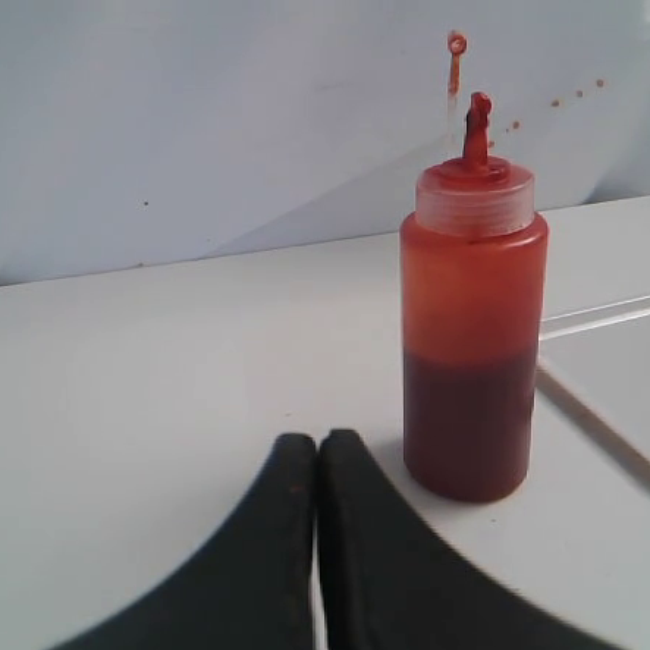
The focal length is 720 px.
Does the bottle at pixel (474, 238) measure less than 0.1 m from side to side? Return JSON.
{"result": true}
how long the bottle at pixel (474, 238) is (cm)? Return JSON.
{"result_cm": 20.1}
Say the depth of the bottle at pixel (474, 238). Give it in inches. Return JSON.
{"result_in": 12.1}
